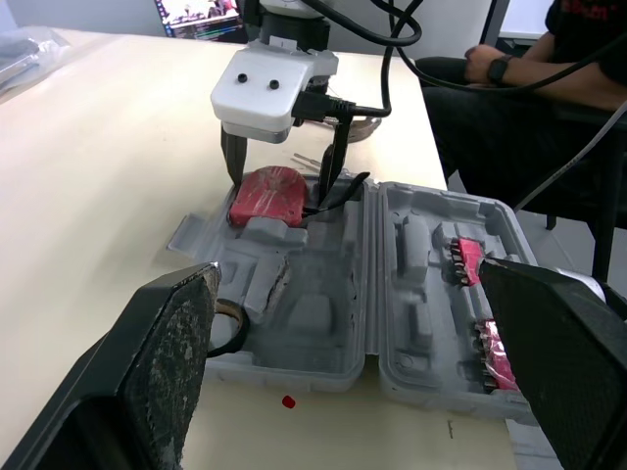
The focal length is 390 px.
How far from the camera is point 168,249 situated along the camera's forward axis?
26.6 centimetres

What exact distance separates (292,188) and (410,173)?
138mm

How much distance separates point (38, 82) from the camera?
0.522 meters

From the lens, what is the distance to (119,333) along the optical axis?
0.206 ft

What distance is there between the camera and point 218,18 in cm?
94.6

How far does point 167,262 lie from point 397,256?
16.5 centimetres

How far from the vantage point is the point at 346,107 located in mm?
249

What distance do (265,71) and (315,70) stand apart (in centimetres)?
3.8

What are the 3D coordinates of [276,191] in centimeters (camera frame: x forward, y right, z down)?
(32.0, -3.4, -3.5)

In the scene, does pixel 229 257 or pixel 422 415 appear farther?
pixel 229 257

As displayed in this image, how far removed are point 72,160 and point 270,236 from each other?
0.236m

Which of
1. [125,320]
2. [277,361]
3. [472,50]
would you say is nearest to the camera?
[125,320]

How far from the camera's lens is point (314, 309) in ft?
0.797

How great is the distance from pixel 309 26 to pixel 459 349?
0.217 metres

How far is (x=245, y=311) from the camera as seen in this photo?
0.235 metres

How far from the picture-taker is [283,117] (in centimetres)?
20.1

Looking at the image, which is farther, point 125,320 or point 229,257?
point 229,257

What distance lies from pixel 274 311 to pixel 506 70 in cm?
81.2

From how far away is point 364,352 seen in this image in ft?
0.687

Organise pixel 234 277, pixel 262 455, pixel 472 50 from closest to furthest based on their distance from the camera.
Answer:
pixel 262 455
pixel 234 277
pixel 472 50

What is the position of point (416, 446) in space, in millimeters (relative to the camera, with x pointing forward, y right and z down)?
(190, 49, 106)

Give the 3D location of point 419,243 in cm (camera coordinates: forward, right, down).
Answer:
(29.0, 7.6, 0.8)

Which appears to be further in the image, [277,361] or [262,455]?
[277,361]
